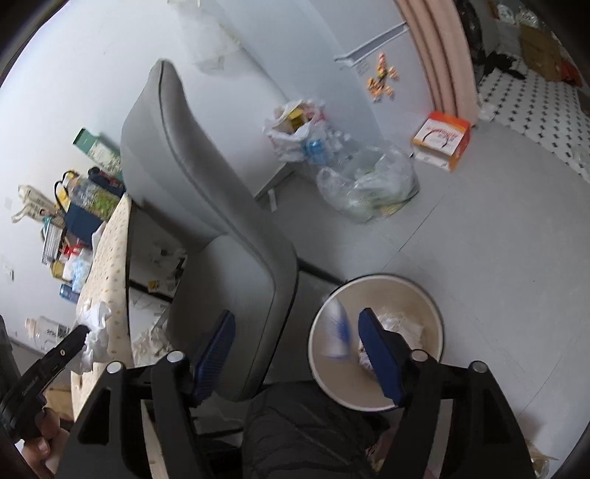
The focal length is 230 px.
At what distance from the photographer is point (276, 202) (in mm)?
1264

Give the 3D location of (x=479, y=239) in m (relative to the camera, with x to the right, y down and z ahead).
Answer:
(0.658, -0.048, 0.610)

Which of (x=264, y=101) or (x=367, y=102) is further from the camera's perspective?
(x=264, y=101)

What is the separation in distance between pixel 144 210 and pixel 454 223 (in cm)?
105.6

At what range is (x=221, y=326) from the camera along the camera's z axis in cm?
9.8

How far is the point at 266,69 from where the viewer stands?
78.9cm

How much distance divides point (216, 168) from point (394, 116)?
746 mm

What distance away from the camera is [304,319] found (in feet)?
2.856

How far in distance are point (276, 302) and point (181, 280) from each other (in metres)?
0.411

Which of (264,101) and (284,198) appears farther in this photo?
(284,198)

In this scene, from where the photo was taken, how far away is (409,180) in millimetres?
684

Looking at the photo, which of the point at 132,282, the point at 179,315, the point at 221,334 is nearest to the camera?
the point at 221,334

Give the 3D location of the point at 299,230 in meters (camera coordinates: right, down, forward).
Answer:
(0.022, -0.104, 1.083)

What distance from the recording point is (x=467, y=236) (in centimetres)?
64.2

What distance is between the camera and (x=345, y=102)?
27.46 inches

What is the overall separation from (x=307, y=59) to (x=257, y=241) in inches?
27.18

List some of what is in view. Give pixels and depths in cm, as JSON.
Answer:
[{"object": "bin", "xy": [435, 321], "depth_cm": 29.3}]

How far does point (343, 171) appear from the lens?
816mm
